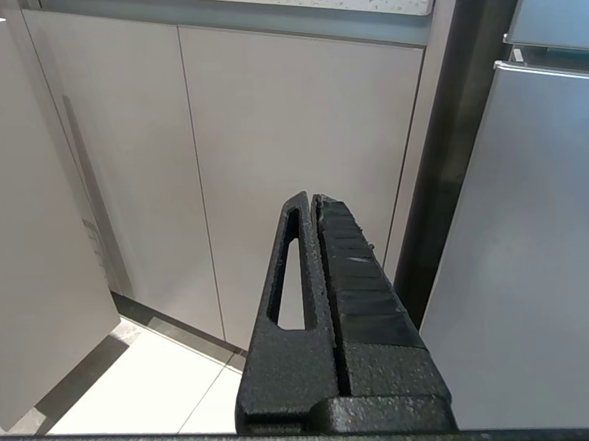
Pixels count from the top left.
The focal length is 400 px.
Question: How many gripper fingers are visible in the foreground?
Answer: There are two gripper fingers visible.

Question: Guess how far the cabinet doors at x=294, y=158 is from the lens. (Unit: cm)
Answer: 54.4 centimetres

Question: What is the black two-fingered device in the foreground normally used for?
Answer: Gripping and holding objects

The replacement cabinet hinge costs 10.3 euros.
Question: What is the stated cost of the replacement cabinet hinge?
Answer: The replacement cabinet hinge costs 10.3 euros.

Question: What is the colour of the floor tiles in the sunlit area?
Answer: White

